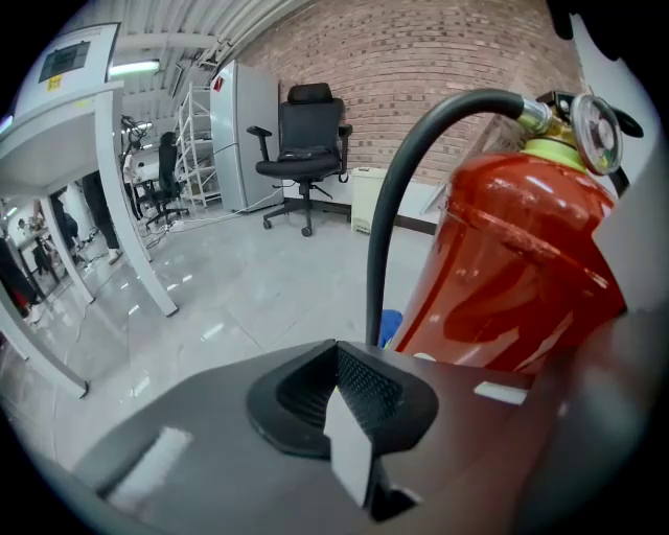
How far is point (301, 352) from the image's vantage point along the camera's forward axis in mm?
88

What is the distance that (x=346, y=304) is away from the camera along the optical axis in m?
0.511

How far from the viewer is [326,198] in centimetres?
137.0

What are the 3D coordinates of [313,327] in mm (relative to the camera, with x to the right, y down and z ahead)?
(-57, 182, 434)

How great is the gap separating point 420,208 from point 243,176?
1549 millimetres

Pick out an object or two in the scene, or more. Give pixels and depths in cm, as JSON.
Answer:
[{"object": "black hose", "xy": [389, 209], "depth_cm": 8.0}]

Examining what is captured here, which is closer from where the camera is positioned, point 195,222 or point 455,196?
point 455,196

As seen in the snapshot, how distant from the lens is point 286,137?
101.8cm

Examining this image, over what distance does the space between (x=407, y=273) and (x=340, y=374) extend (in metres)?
0.650

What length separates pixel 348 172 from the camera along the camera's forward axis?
4.106 ft

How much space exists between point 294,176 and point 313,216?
51.9 cm

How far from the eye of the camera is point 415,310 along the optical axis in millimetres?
107

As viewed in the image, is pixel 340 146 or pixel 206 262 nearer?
pixel 206 262

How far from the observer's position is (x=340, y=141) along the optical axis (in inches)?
42.42

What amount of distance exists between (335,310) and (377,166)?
115.5 centimetres

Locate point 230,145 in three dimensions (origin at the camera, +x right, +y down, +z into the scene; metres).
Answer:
(-0.922, -1.076, 1.066)

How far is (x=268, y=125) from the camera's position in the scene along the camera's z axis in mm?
1204

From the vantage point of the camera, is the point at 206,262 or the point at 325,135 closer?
the point at 206,262
